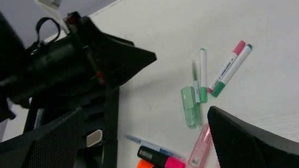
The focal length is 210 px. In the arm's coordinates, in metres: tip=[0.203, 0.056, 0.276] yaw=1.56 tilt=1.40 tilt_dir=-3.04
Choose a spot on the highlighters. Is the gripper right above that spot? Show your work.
Highlighters: at (161, 159)
Going straight down, the gripper lands at: (234, 157)
Gap right in the picture ≈ -0.131 m
Gap up in the picture ≈ 0.005 m
Picture right, in the arm's axes = (cos(yaw), sin(yaw)) = (cos(1.56), sin(1.56)) = (0.011, 1.000)
Picture up, in the arm's axes = (-sin(yaw), cos(yaw)) = (-1.000, 0.011)
Move = gap right * picture right + gap up * picture up = -0.131 * (0.011, 1.000) + 0.005 * (-1.000, 0.011) = (-0.006, -0.131) m
New position = tip + move = (0.203, 0.056) + (-0.006, -0.131) = (0.197, -0.075) m
Length of the move = sqrt((-0.006)^2 + (-0.131)^2) = 0.131 m
Lined up (within 0.02 m)? 0.131 >= 0.02, so no
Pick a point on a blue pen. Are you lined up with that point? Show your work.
Blue pen: at (151, 146)
Going straight down, the gripper lands at: (234, 157)
Gap right in the picture ≈ -0.154 m
Gap up in the picture ≈ 0.033 m
Picture right, in the arm's axes = (cos(yaw), sin(yaw)) = (cos(1.56), sin(1.56)) = (0.011, 1.000)
Picture up, in the arm's axes = (-sin(yaw), cos(yaw)) = (-1.000, 0.011)
Move = gap right * picture right + gap up * picture up = -0.154 * (0.011, 1.000) + 0.033 * (-1.000, 0.011) = (-0.035, -0.154) m
New position = tip + move = (0.203, 0.056) + (-0.035, -0.154) = (0.168, -0.098) m
Length of the move = sqrt((-0.035)^2 + (-0.154)^2) = 0.158 m
Lined up (within 0.02 m)? 0.158 >= 0.02, so no
